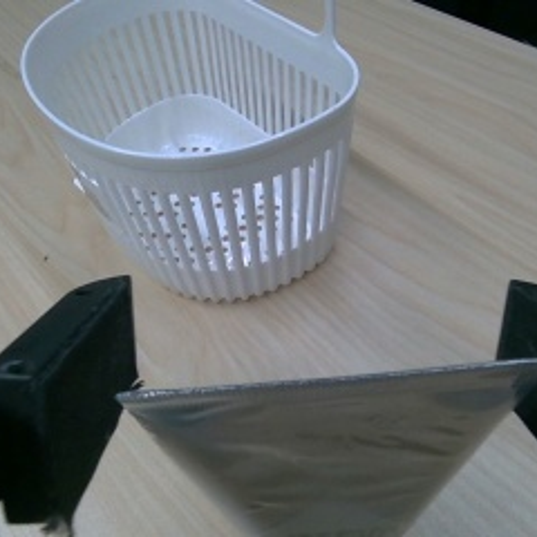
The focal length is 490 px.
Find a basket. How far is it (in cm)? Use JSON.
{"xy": [193, 95], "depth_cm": 30.8}
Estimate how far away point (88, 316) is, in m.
0.079
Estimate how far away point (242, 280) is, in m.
0.232
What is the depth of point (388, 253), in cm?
26.5
